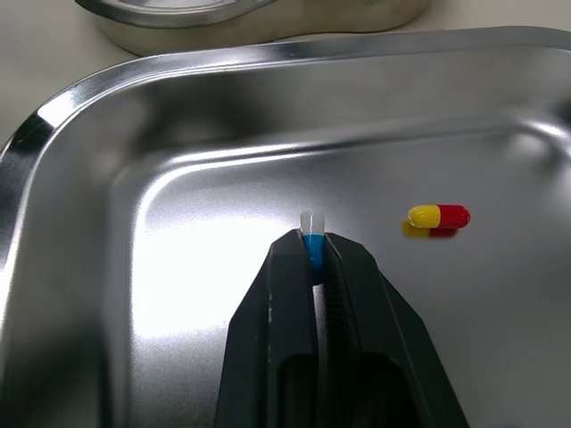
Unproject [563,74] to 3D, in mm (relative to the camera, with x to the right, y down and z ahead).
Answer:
(103, -52, 126)

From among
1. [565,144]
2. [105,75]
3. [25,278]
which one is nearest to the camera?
[25,278]

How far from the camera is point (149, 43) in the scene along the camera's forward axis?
0.456 ft

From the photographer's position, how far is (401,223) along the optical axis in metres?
0.115

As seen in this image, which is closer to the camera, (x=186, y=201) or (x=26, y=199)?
(x=26, y=199)

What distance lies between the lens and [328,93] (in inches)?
4.75

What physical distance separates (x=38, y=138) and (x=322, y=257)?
8.6 cm

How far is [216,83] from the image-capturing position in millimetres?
112

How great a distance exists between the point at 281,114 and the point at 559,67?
4.11 inches

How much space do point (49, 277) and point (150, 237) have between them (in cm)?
3.0

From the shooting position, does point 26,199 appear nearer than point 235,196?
Yes

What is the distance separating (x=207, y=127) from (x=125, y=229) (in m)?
0.043

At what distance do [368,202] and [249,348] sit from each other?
0.073 meters

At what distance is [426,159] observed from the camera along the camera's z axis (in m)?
0.131

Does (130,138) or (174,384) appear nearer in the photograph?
(174,384)

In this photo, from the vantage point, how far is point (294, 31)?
153 millimetres

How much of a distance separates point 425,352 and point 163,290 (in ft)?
0.233

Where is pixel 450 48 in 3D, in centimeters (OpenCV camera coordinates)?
(5.7, -5.8, 11.9)

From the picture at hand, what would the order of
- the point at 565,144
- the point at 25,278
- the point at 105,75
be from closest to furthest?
the point at 25,278 → the point at 105,75 → the point at 565,144

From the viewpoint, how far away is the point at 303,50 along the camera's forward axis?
0.115 m

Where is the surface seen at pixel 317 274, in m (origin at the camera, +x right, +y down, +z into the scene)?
(0.009, 0.016, 0.094)

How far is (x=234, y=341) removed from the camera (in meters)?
0.062

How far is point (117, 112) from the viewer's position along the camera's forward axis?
0.358 feet
